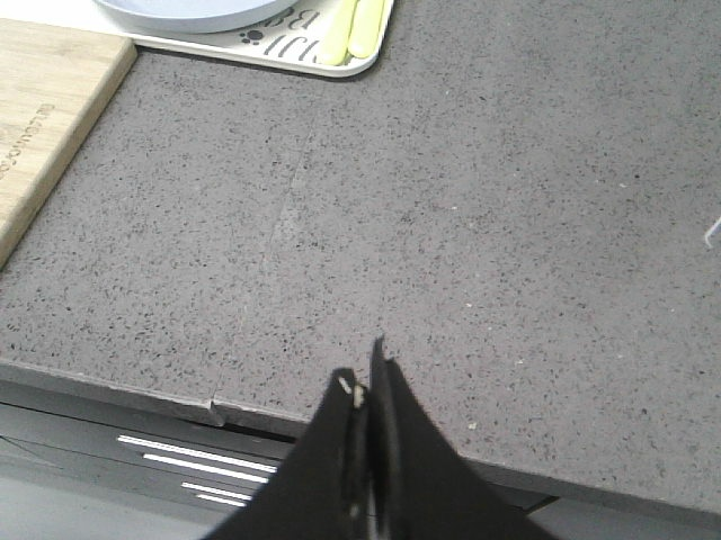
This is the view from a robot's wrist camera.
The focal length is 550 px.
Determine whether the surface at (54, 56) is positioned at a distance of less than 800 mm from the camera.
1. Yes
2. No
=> 1
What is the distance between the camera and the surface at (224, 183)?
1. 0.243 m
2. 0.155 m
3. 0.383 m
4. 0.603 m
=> 3
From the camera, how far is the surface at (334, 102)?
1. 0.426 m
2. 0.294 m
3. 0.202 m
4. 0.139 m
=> 1
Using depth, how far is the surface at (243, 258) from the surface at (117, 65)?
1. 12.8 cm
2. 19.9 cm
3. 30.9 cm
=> 2
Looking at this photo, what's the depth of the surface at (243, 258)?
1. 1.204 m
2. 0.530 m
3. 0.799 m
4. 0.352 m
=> 4
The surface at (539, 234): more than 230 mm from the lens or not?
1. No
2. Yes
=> 2
